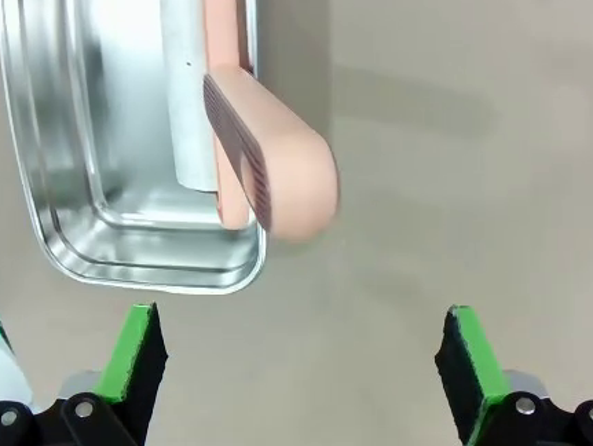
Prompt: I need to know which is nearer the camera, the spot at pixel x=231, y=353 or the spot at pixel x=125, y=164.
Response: The spot at pixel x=125, y=164 is closer to the camera.

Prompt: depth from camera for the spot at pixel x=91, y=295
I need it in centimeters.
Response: It's roughly 33.4 centimeters from the lens.

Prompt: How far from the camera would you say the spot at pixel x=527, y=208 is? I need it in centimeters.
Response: Roughly 26.8 centimeters.

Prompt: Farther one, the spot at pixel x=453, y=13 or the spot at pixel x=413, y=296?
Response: The spot at pixel x=413, y=296 is further away.

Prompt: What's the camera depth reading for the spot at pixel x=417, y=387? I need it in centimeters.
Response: 33.9 centimeters from the camera.

